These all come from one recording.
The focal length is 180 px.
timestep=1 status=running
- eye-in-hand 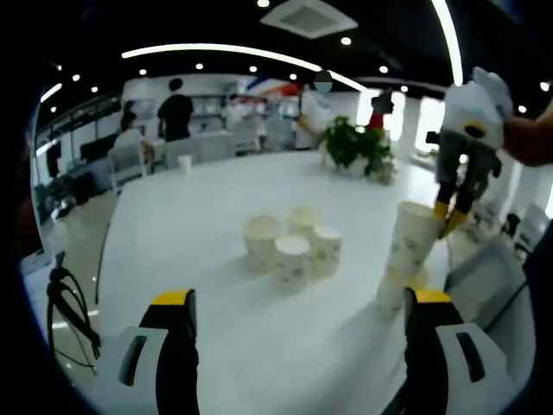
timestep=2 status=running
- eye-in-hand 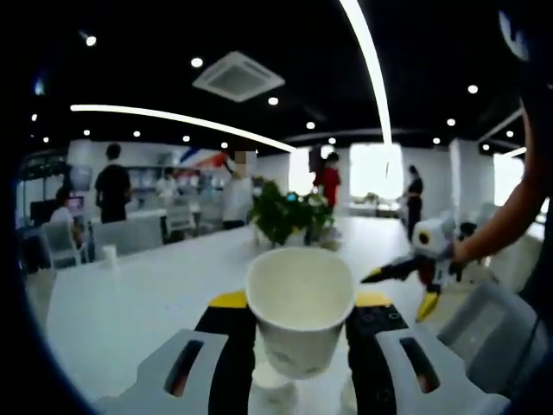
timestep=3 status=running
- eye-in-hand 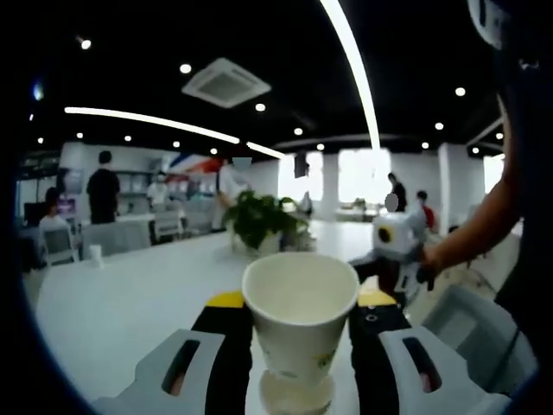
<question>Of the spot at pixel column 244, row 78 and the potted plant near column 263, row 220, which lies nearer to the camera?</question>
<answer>the potted plant near column 263, row 220</answer>
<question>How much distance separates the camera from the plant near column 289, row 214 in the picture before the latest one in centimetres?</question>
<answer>75.0 cm</answer>
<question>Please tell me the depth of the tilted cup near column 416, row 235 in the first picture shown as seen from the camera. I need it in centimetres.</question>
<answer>17.9 cm</answer>
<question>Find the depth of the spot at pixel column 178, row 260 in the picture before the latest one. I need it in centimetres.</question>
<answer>66.0 cm</answer>
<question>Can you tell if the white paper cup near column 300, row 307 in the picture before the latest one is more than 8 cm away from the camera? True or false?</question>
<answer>true</answer>
